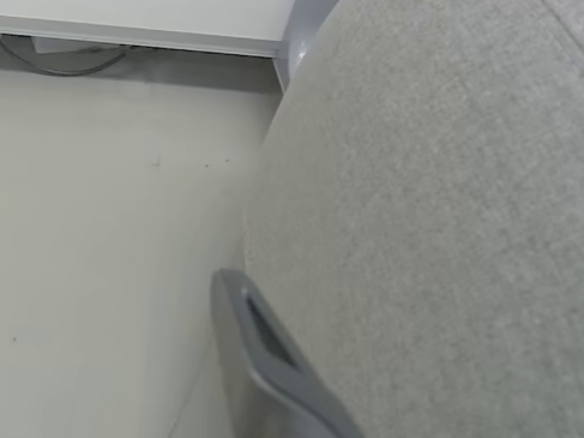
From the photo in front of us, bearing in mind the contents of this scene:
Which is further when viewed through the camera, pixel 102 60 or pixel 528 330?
pixel 102 60

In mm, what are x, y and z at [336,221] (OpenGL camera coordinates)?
(17, -1, -268)

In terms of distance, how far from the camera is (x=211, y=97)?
708 mm

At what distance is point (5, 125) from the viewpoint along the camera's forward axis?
1.901 feet

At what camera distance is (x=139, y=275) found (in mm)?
510

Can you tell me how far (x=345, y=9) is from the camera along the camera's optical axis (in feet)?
1.101

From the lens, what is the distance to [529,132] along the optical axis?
7.78 inches

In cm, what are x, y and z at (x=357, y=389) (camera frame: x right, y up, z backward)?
(2.2, -6.0, -22.1)

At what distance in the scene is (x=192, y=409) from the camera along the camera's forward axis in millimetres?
444

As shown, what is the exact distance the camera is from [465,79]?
0.743 feet

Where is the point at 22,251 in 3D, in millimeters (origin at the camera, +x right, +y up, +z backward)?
(-237, -27, -484)

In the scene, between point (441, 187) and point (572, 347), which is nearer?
point (572, 347)

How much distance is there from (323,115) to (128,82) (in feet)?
1.466

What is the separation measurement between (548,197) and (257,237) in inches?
8.42

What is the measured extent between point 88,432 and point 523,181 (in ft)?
1.115

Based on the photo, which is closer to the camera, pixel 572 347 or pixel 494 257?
pixel 572 347

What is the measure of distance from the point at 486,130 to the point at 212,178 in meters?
0.434

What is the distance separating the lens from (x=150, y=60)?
72.6cm

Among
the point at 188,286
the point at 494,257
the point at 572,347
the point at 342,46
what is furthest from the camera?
the point at 188,286

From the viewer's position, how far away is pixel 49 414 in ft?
1.310

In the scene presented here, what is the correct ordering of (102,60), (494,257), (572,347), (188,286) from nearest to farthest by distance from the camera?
(572,347), (494,257), (188,286), (102,60)

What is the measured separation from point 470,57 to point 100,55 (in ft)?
1.858

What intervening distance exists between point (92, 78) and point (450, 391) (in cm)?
60.6
